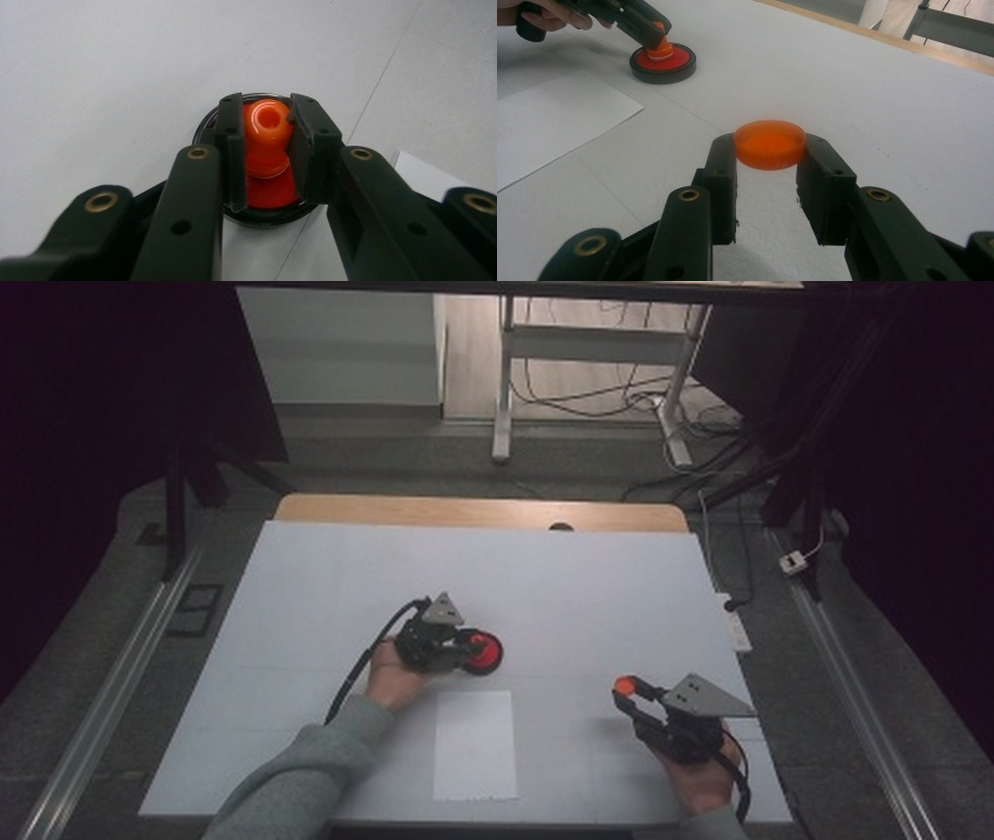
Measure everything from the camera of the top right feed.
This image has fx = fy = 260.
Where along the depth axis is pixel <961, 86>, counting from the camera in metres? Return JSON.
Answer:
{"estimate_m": 0.290}
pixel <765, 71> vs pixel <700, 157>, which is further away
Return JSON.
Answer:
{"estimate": "pixel <765, 71>"}
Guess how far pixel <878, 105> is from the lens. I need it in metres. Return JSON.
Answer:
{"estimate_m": 0.254}
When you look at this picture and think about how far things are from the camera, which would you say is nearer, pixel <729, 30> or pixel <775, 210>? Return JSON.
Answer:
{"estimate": "pixel <775, 210>"}
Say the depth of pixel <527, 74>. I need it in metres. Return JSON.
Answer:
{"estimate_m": 0.254}
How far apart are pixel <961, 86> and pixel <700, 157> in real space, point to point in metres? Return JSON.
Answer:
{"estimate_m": 0.308}
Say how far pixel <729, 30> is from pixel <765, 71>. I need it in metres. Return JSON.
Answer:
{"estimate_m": 0.115}
